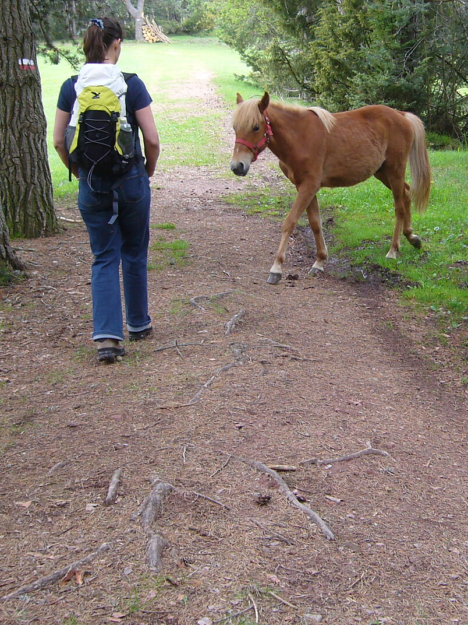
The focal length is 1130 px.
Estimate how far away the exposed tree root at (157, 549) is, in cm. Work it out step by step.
Opposite edges: (159, 534), (150, 569)
Real size ≈ 11.5 cm
Size in the image = sqrt((159 - 150)^2 + (569 - 534)^2) = 36 px
Distance = focal length * real size / size in the image = 1130 * 11.5 / 36 = 361.0 cm
